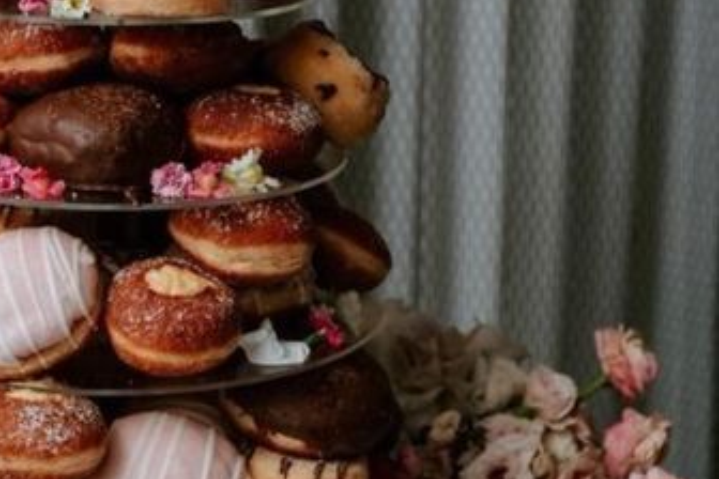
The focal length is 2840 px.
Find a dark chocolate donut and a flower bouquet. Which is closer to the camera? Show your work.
Dark chocolate donut: pixel (322, 411), depth ≈ 147.8 cm
Flower bouquet: pixel (544, 465), depth ≈ 164.1 cm
Comparison: 147.8 < 164.1
Closer: dark chocolate donut
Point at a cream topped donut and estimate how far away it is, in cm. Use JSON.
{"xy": [18, 302], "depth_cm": 142.3}
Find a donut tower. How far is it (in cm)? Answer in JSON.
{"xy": [120, 238], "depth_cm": 153.0}
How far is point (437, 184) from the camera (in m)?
2.146
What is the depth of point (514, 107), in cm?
218.3
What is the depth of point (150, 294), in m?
1.426
